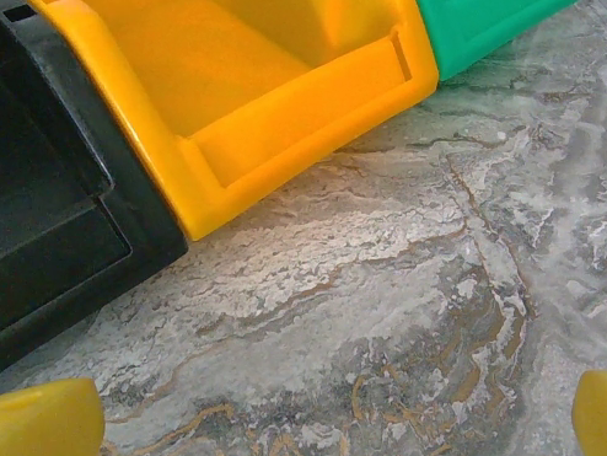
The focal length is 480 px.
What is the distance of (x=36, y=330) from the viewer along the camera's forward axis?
0.456ft

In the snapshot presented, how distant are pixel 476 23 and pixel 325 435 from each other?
173 millimetres

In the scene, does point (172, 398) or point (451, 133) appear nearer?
point (172, 398)

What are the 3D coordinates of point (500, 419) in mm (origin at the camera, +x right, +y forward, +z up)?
(60, 142, -58)

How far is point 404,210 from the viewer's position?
190 mm

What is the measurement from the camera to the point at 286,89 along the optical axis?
16.0cm

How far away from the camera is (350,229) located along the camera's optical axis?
185mm

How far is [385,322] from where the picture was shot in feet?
0.531

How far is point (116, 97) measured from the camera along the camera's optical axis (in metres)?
0.133

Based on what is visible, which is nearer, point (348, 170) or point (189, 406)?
point (189, 406)

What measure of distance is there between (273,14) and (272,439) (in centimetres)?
19.7

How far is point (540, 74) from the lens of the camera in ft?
0.798

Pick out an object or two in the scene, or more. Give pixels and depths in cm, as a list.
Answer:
- yellow-orange bin (246,57): 24.8 cm
- black bin (25,204): 19.1 cm

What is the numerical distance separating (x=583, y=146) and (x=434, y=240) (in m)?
0.094

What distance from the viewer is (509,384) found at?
149 millimetres

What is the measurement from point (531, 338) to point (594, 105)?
140 millimetres

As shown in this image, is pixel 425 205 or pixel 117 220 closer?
pixel 117 220

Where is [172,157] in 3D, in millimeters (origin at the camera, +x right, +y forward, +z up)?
(-38, 140, 20)
